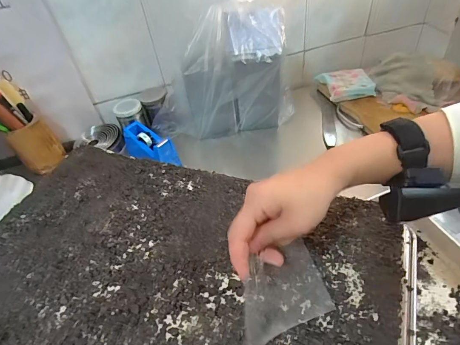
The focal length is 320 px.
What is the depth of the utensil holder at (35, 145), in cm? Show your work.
Edges: (23, 126), (55, 168)
Real size ≈ 12.7 cm
Apparent size = √((55 − 23)² + (168 − 126)²) = 53 px
Distance from the camera = focal length × real size ÷ apparent size = 320 × 12.7 ÷ 53 = 76.7 cm
